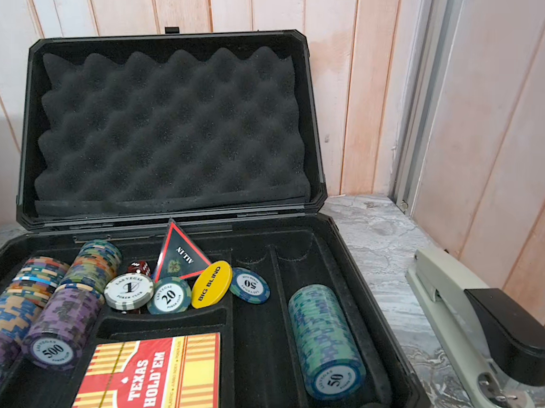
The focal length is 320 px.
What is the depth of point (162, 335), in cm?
26.8
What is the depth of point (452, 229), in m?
0.440
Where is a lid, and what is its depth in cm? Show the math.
Location: (172, 125)
Edge pixels: (23, 135), (315, 122)
Size in the image = √((315 - 23)² + (135 - 122)²) = 292 px
Actual size ≈ 33.0 cm
Depth = focal length × actual size / size in the image = 320 × 33.0 / 292 = 36.2 cm
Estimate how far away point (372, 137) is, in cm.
48.8
